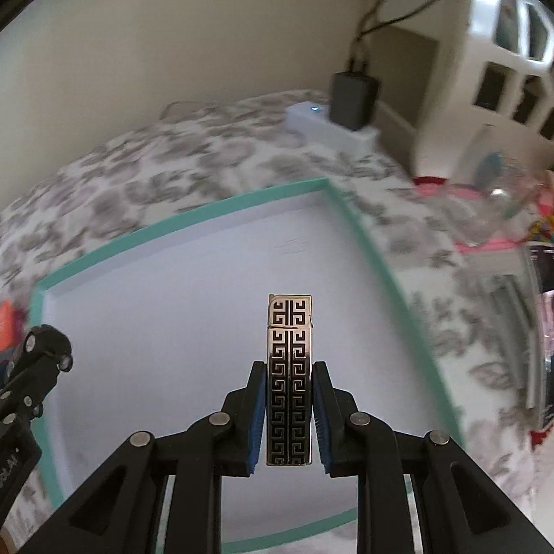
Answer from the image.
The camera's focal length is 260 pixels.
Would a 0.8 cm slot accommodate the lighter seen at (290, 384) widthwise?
no
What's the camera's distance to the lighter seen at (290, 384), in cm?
11.0
